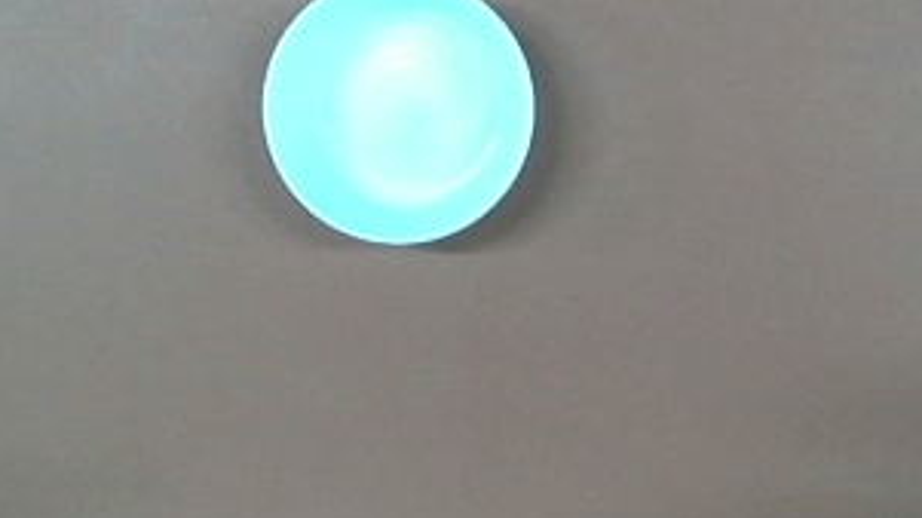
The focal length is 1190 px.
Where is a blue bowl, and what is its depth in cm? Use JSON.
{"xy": [405, 108], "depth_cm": 56.3}
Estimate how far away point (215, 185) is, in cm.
56.9
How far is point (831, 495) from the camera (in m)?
0.570
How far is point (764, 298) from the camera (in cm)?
56.5
